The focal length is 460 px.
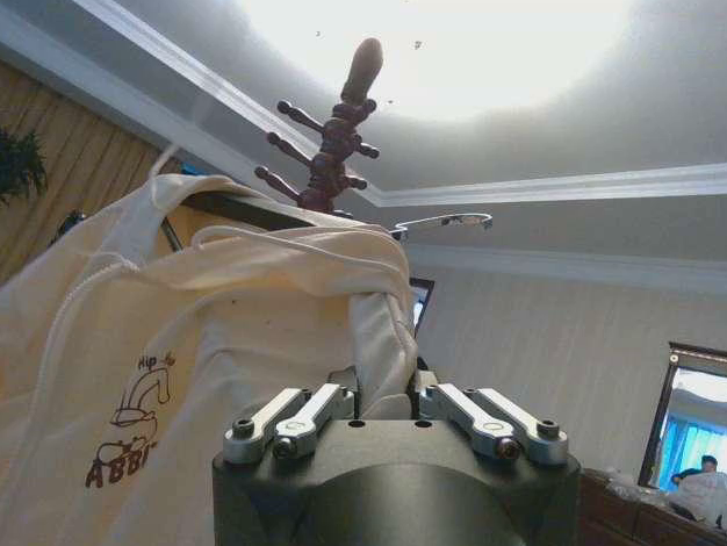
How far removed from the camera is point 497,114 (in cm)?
262.6

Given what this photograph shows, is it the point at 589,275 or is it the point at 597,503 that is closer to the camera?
the point at 597,503

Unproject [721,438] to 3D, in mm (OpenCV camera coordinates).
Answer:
(2145, 993, 2723)

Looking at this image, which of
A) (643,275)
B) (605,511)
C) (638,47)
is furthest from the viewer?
(643,275)

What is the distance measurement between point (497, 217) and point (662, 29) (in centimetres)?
194.2

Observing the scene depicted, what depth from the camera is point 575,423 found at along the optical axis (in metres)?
3.38

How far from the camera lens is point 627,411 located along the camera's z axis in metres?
3.16

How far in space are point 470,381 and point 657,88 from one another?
108.58 inches

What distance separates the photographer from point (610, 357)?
3394 mm

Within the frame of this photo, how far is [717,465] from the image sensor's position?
105.92 inches

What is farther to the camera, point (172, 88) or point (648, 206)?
point (172, 88)

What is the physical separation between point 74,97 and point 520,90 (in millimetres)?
3717

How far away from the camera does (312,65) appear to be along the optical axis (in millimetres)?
2800

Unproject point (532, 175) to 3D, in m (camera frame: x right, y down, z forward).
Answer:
(1.159, -0.667, 3.138)

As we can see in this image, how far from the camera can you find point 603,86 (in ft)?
6.97

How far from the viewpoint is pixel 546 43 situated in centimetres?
199.8

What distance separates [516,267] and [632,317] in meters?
1.15

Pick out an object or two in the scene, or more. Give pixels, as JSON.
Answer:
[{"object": "fabric", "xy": [223, 343]}, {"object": "hanger bar", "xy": [240, 209]}]
